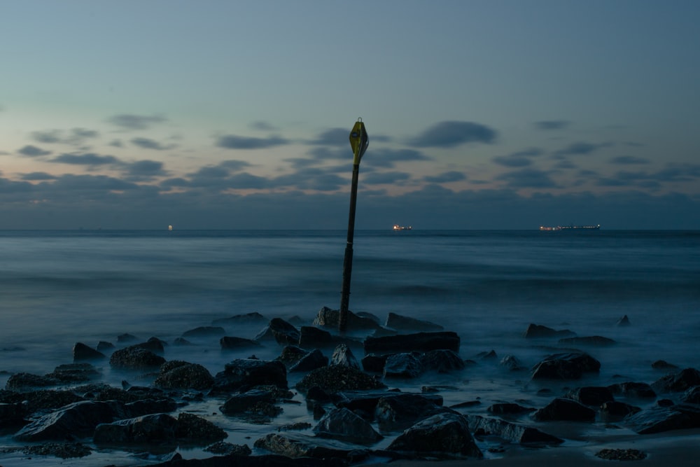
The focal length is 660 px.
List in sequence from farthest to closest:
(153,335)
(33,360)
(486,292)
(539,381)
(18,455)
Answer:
(486,292), (153,335), (33,360), (539,381), (18,455)

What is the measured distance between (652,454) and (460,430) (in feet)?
4.56

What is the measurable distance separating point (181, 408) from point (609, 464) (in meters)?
3.97

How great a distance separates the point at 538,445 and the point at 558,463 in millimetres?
545

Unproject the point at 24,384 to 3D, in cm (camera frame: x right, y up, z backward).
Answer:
(-379, -176, -768)

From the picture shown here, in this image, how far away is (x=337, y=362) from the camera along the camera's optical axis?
878 centimetres

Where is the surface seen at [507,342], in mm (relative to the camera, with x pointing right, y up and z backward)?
(2838, -1951, -11859)

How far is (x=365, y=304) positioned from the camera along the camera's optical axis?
19.0 meters

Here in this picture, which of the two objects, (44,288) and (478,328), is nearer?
(478,328)

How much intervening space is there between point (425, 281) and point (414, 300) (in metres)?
6.67

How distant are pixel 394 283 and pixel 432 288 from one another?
2.25m

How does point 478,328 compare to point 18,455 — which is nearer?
point 18,455

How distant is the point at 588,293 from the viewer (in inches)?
844

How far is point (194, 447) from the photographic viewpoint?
5254mm

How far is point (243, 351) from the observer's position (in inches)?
409

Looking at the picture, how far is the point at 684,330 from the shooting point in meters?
13.3

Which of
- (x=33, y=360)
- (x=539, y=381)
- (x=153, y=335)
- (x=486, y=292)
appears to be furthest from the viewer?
(x=486, y=292)

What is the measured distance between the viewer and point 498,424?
5.54m

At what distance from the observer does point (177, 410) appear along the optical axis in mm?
6422

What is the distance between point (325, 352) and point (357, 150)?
3.82 meters

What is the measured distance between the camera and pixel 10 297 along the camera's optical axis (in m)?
19.5

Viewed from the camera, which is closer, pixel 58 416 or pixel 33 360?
pixel 58 416

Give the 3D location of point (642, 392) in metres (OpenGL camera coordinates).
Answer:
(3.22, -1.75, -7.26)
